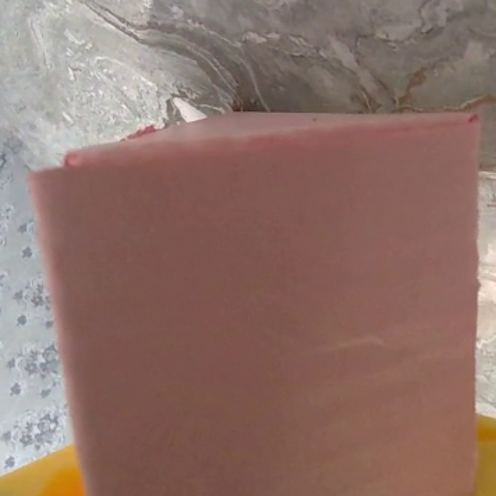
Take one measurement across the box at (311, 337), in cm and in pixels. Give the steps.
Actual size ≈ 4.4 cm
Edges: (57, 337), (475, 337)
Size in pixels = 475 − 57 = 418 px
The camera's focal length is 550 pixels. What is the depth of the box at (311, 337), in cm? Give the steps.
Depth = focal length × actual size ÷ size in pixels = 550 × 4.4 ÷ 418 = 5.8 cm
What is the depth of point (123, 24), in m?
0.199
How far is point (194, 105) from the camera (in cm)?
21.1
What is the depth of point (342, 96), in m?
0.144
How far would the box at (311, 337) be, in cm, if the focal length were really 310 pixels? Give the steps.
Depth = focal length × actual size ÷ size in pixels = 310 × 4.4 ÷ 418 = 3.3 cm
